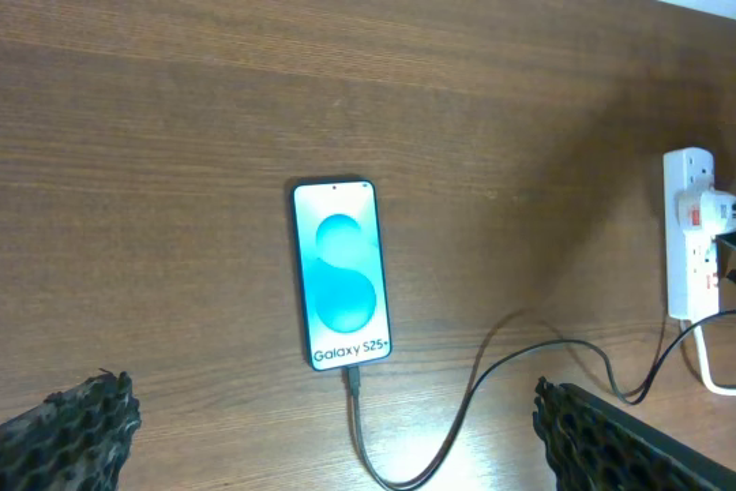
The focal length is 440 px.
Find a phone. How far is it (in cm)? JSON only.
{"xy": [346, 319], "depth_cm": 38.2}
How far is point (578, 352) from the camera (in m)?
0.487
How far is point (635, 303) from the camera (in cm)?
52.2
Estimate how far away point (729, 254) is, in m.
0.588
